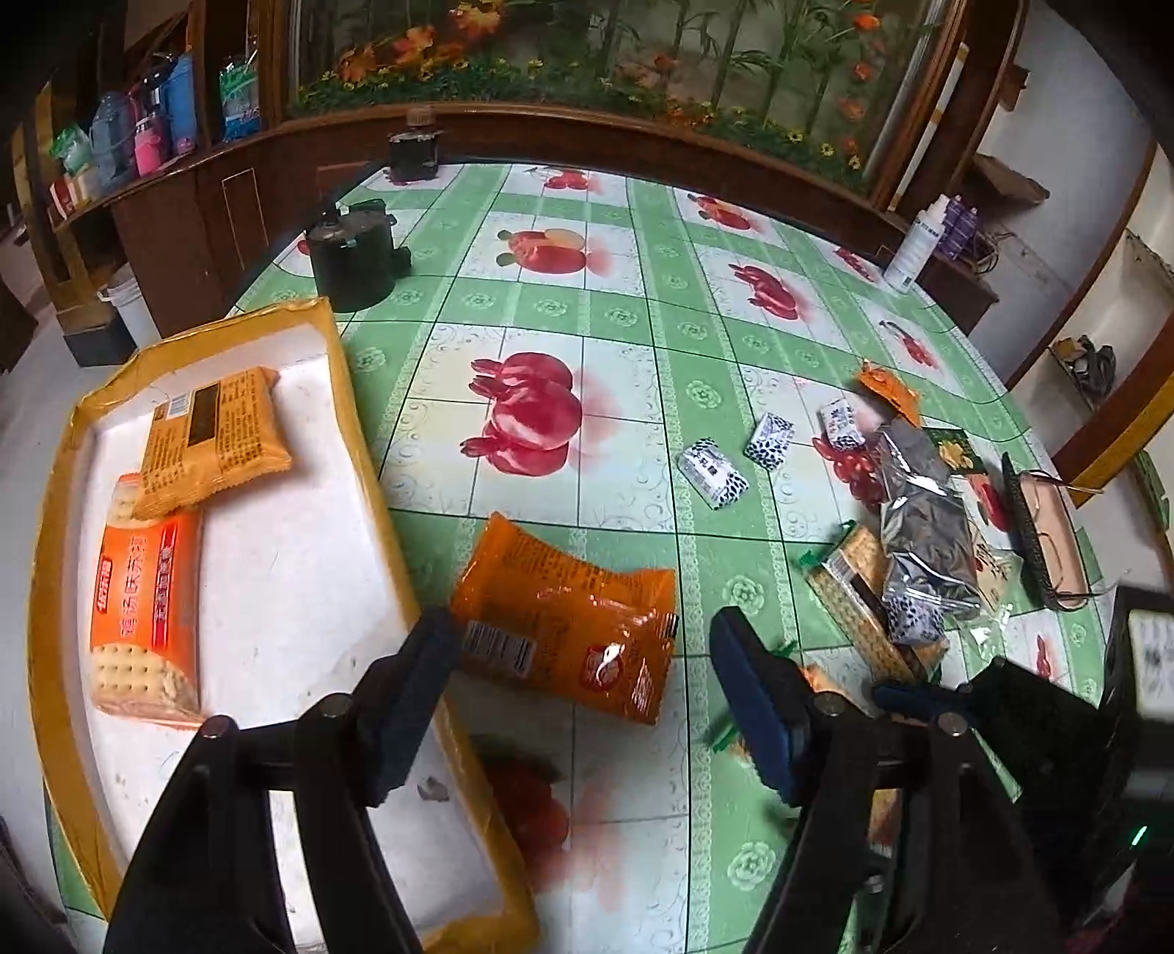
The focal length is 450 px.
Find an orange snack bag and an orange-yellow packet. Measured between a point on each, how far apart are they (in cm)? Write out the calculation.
Orange snack bag: pixel (565, 616), depth ≈ 16.6 cm
Orange-yellow packet: pixel (213, 434), depth ≈ 14.7 cm
Offset in the image plane ≈ 17.1 cm
Depth offset = 16.6 - 14.7 = 1.9 cm
Straight-line distance = √(offset in the image plane² + depth offset²) = √(17.1² + 1.9²) = 17.2 cm
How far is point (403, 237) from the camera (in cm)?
32.3
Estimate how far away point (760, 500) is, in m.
0.230
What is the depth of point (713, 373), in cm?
28.1
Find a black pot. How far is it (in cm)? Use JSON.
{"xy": [352, 257], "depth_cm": 22.9}
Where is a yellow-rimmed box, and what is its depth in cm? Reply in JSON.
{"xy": [352, 410], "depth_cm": 16.3}
